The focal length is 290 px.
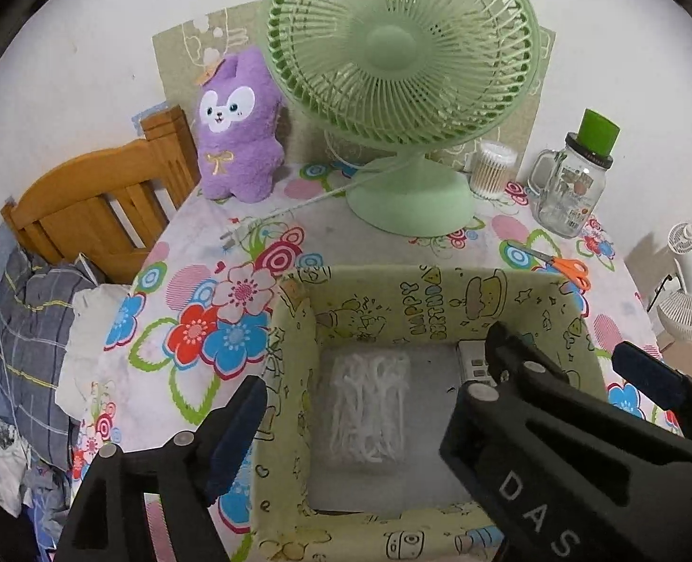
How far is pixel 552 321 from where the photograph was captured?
6.74 inches

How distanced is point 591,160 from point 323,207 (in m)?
0.36

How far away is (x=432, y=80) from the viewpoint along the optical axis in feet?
0.54

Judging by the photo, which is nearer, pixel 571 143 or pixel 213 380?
pixel 213 380

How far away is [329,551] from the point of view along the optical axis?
3.11 inches

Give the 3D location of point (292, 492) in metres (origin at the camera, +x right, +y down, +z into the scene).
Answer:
(-0.030, 0.110, 0.122)

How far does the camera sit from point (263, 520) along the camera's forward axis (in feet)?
0.29

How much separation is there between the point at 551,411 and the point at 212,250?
1.187ft

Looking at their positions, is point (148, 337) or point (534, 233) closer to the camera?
point (148, 337)

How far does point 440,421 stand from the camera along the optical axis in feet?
0.64

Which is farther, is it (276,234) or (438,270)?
(276,234)

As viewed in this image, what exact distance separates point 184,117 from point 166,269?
10.75 inches

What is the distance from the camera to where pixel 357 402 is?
193 millimetres

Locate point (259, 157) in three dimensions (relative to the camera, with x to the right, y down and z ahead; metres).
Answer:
(-0.115, -0.165, 0.351)

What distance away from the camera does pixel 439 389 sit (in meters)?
0.21

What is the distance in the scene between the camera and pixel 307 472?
162 millimetres

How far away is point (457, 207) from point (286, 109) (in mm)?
290
